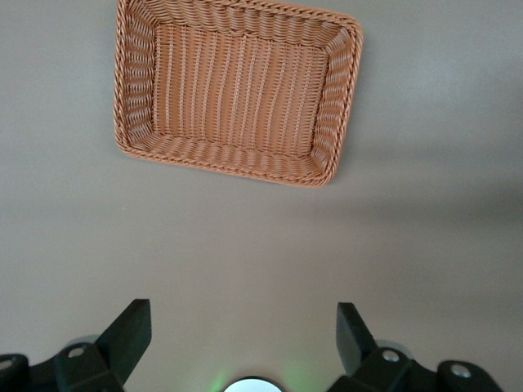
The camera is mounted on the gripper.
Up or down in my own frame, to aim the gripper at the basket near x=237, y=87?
up
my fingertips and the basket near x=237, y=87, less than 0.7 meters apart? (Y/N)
Y
